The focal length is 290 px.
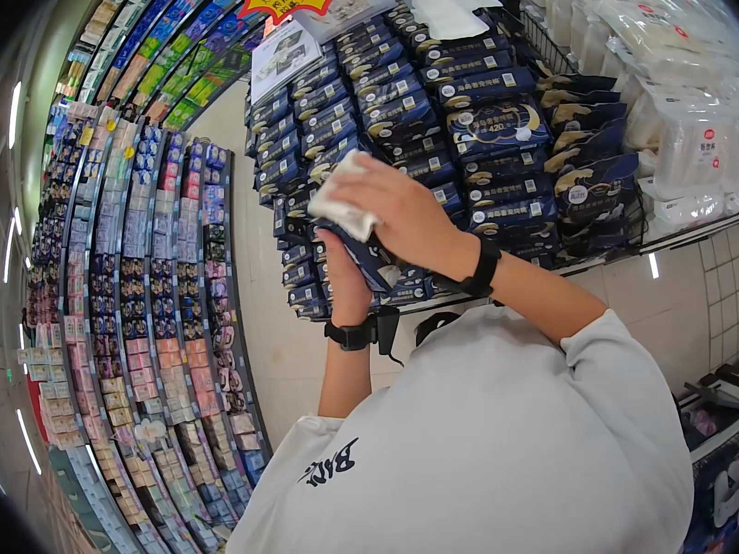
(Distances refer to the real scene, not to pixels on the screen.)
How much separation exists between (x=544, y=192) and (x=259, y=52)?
2.843ft

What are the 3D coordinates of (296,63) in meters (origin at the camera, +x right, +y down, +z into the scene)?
(-0.183, -0.511, 0.524)

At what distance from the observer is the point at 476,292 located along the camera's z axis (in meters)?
0.294

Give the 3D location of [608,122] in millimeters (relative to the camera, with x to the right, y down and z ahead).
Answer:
(475, -314, 351)

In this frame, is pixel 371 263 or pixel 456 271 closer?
pixel 456 271

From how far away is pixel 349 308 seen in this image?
36.5 centimetres

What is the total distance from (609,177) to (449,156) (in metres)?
0.335

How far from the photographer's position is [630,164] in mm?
349

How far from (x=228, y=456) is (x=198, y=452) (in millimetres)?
331

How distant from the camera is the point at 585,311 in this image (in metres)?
0.269

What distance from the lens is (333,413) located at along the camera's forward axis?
40.3cm

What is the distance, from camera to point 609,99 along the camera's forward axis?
33.8cm

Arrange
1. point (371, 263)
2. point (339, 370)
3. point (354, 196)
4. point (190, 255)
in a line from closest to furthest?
point (354, 196) < point (371, 263) < point (339, 370) < point (190, 255)

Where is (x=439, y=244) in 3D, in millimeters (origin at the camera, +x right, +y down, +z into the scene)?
(71, -33, 285)

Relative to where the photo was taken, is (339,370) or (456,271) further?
(339,370)

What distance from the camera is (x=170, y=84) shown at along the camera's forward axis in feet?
9.787

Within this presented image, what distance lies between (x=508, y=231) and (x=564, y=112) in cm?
26.4

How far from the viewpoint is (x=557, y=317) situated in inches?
11.04

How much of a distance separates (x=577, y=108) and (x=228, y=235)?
276.9 centimetres

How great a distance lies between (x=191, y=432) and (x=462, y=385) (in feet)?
7.936

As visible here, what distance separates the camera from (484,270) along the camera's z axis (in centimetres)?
28.2

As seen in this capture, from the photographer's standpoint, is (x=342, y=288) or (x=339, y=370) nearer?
(x=342, y=288)

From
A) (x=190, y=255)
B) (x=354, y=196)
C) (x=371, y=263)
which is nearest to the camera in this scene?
(x=354, y=196)
